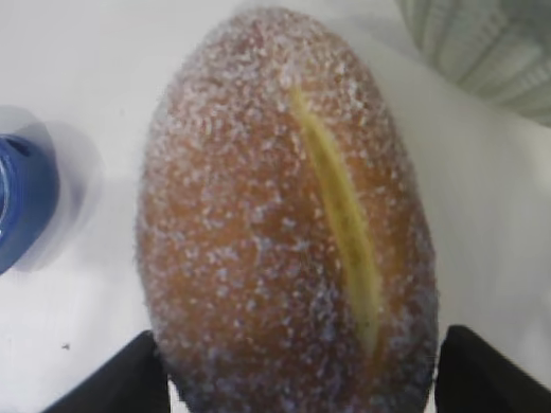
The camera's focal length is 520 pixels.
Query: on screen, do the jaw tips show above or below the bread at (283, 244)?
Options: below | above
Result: below
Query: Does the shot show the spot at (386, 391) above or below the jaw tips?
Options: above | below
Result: below
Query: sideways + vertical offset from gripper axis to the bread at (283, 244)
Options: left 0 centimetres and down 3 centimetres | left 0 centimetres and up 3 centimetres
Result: left 0 centimetres and up 3 centimetres
